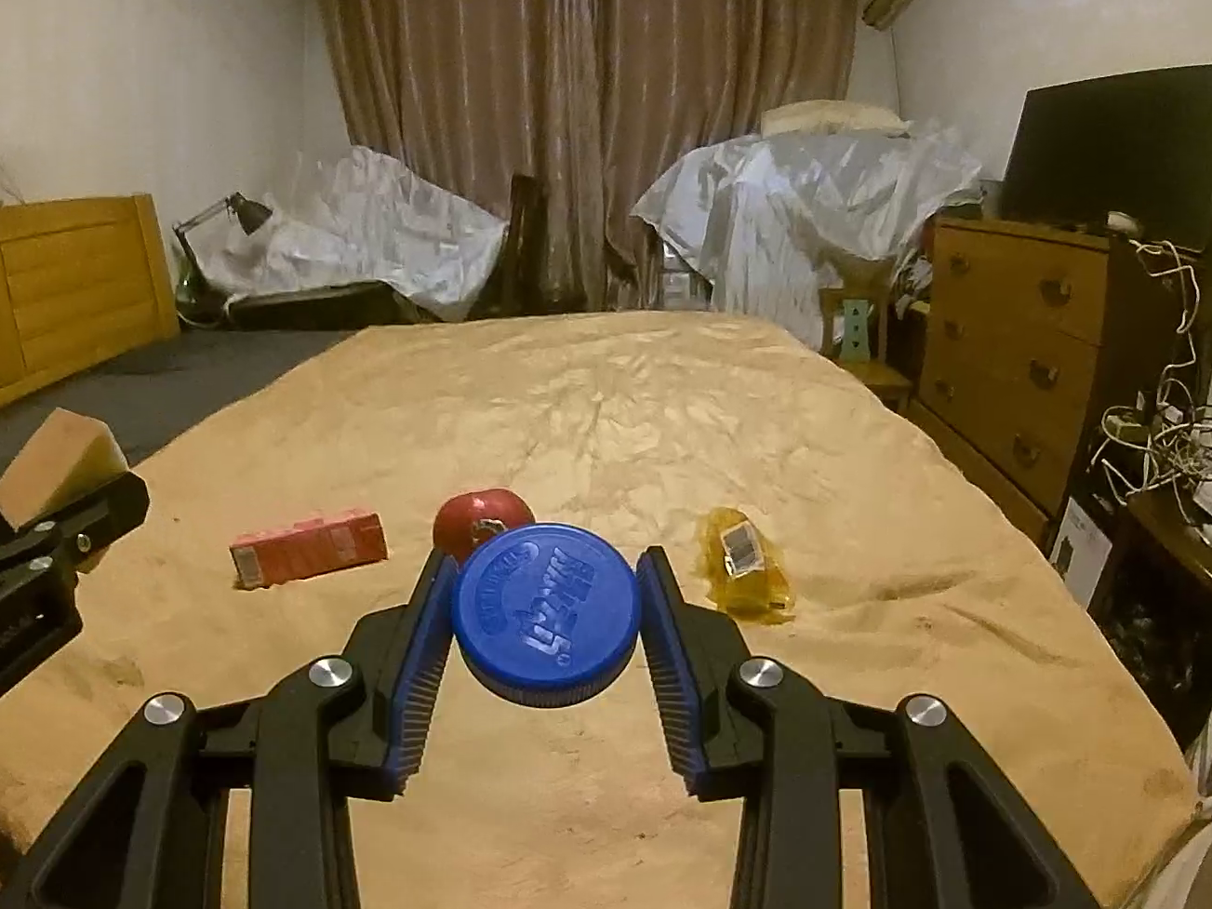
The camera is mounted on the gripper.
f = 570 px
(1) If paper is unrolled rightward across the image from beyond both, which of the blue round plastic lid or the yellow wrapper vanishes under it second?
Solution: the yellow wrapper
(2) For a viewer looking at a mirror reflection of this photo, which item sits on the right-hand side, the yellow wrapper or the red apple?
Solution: the red apple
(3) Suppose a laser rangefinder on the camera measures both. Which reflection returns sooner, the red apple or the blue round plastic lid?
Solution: the blue round plastic lid
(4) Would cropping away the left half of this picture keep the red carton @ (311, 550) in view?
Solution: no
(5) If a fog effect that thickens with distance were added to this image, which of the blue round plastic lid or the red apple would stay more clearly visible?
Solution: the blue round plastic lid
